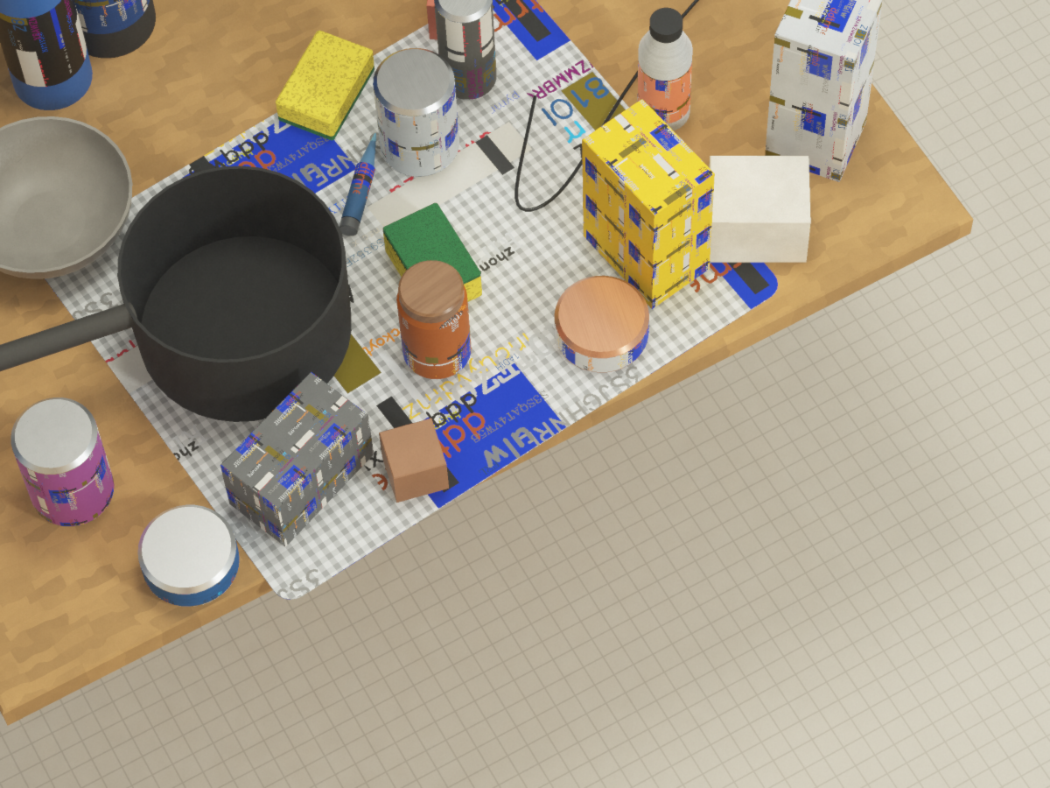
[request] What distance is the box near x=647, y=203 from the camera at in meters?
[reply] 2.67
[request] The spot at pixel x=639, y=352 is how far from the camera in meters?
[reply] 2.77
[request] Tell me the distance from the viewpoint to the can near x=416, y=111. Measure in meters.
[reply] 2.78
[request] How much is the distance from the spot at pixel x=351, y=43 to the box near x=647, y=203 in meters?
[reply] 0.40
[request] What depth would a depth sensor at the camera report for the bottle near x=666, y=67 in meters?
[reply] 2.81
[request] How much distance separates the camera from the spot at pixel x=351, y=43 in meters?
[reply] 2.91
